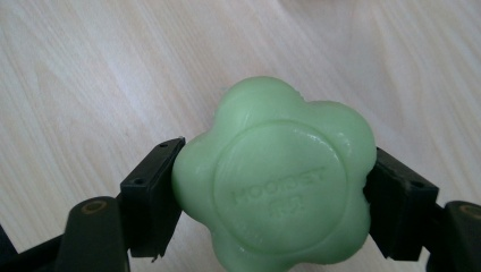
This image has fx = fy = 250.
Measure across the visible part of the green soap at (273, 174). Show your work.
Physical size ~ 5.9 cm
Endpoints: (173, 174), (365, 174)
Apparent size = 365 - 173 = 192 px
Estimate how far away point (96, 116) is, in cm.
14.7
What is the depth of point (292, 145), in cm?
6.6
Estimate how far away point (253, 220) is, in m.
0.069
